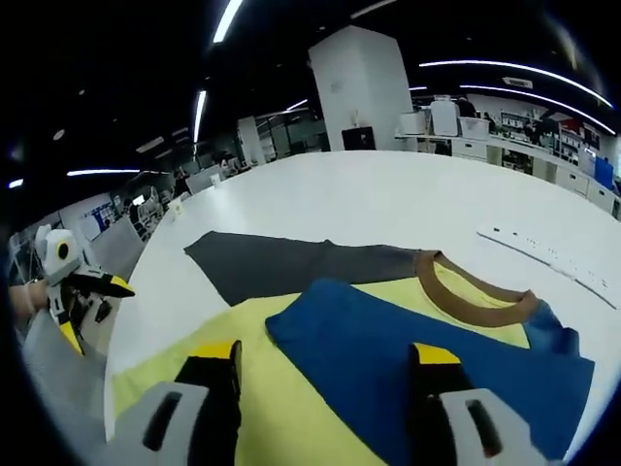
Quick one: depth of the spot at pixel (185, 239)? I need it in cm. approx. 46.5 cm
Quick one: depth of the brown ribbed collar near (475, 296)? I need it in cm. approx. 14.6 cm
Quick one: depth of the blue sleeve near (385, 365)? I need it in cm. approx. 12.2 cm
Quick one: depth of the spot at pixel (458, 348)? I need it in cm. approx. 11.4 cm
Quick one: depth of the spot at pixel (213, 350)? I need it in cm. approx. 8.5 cm
